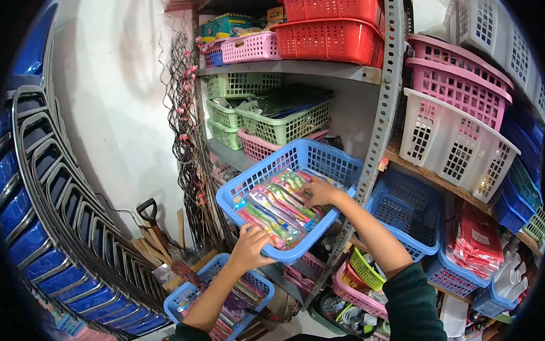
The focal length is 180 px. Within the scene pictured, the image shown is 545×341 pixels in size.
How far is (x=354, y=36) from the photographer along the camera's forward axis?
249mm

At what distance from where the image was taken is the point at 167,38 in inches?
25.83

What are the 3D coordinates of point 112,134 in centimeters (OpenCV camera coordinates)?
(-87.9, -19.4, 69.9)

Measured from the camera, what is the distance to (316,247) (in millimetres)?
843

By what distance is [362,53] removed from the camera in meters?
0.273

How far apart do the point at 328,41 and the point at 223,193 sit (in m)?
0.478

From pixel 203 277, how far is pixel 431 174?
89.2cm

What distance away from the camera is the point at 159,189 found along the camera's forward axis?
3.363 ft

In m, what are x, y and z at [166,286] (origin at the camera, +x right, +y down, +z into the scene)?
(-0.728, 0.791, 0.909)

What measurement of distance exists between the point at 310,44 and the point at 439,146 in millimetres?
358

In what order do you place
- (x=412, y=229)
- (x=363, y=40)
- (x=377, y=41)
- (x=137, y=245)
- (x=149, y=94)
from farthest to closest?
(x=137, y=245) > (x=149, y=94) > (x=412, y=229) > (x=377, y=41) > (x=363, y=40)

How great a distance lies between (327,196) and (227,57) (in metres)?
0.553

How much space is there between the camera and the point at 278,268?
4.215ft

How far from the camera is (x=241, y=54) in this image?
0.485m

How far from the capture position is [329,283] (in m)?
0.787

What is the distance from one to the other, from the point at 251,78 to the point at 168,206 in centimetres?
99.2

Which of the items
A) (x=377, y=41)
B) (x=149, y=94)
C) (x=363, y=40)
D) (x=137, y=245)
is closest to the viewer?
(x=363, y=40)

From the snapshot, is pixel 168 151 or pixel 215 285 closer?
pixel 215 285

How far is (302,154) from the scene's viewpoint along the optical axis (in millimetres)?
709

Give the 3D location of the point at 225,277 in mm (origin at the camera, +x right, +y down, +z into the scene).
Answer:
(-105, 236, 345)

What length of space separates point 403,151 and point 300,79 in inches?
28.92

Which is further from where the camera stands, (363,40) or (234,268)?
(234,268)

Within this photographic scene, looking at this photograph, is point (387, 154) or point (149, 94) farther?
point (149, 94)
